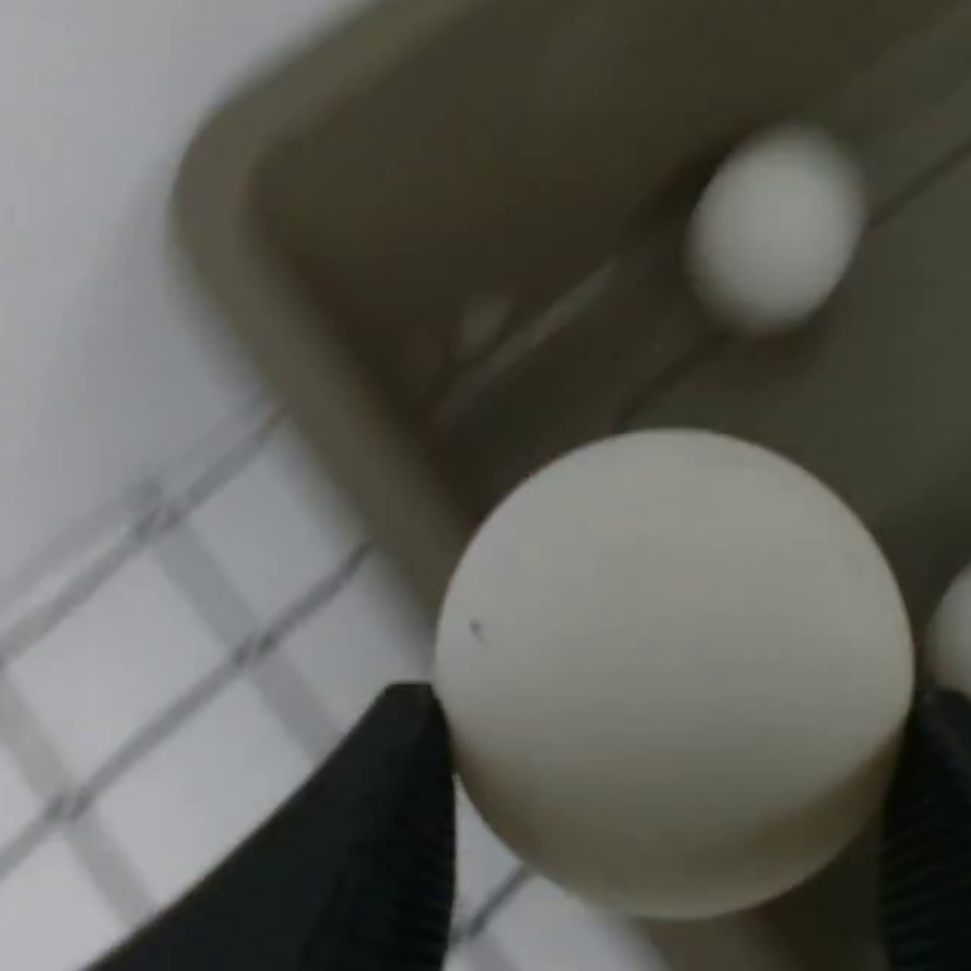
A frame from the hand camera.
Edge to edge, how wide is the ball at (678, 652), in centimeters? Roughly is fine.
Close to 4 cm.

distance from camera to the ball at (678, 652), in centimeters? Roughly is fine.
Roughly 11 cm.

